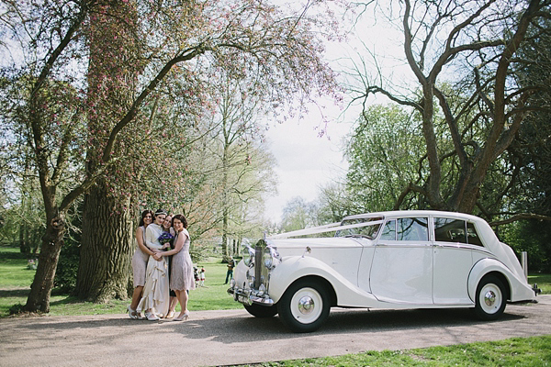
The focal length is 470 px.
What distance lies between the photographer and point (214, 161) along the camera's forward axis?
93.0 feet

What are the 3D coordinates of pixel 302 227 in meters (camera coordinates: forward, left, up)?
(60.09, -3.46, -5.57)

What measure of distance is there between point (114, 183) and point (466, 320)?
7.49 metres

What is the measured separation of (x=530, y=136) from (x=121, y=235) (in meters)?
18.8

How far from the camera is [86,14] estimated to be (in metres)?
8.88

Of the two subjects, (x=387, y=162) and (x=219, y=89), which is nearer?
(x=219, y=89)

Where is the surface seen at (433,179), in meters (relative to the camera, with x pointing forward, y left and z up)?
(14.71, -4.95, 0.13)

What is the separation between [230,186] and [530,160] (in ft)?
55.6

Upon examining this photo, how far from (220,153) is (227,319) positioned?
25.6m

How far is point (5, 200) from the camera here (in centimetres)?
2041

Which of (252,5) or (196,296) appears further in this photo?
(196,296)

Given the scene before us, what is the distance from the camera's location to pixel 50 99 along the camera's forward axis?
8852mm

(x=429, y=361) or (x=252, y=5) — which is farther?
(x=252, y=5)

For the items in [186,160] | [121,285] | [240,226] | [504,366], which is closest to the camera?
[504,366]

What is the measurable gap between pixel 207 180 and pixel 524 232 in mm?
18031

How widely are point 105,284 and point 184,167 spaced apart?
351 cm

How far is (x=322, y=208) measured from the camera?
3500 cm

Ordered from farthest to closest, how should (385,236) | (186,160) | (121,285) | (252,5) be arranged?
(186,160)
(121,285)
(252,5)
(385,236)

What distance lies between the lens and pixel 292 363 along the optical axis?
543 centimetres

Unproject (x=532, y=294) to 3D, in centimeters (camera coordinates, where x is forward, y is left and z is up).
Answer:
(873, -476, -207)

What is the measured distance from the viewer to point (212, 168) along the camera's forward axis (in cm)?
2634

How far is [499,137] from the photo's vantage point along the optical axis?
46.7 ft

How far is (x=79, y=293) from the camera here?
11656 millimetres
